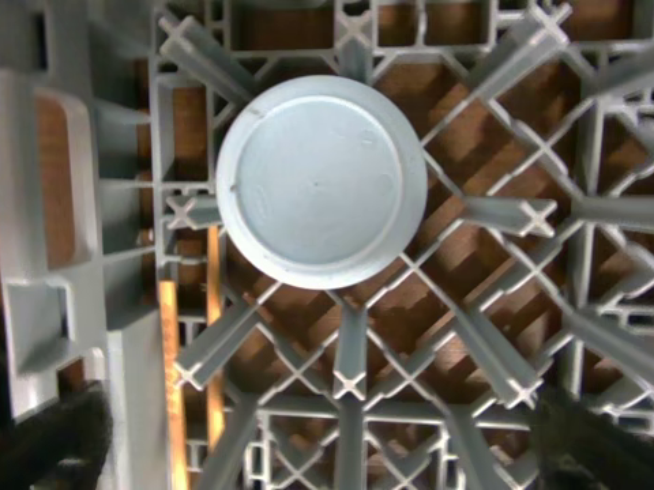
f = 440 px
the spot at (27, 270) or the light-blue cup at (320, 180) farther away - The spot at (27, 270)
the spot at (277, 270)–the light-blue cup at (320, 180) distance - 2.7 cm
measured depth of the spot at (277, 270) - 12.0 cm
the spot at (500, 26) camera distance - 19.5 cm
the spot at (619, 27) range from camera - 20.0 cm
farther from lens, the spot at (115, 204) or the spot at (296, 404) - The spot at (296, 404)
real distance the spot at (542, 429) to the spot at (27, 270) - 14.9 cm
the spot at (542, 429) observed depth - 8.9 cm
